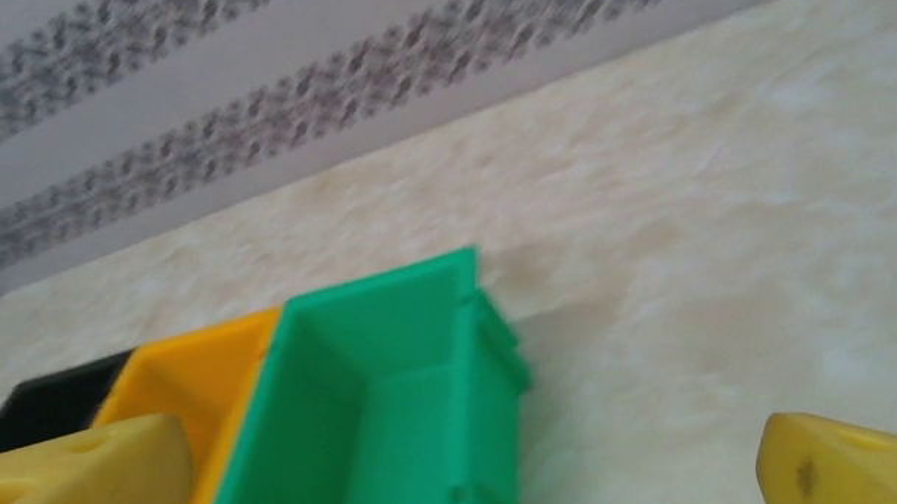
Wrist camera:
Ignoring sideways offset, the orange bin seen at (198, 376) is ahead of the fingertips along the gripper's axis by 22.2 cm.
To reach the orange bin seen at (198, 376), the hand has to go left.
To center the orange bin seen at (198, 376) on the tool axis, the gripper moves 17.5 cm to the left and 17.6 cm down.
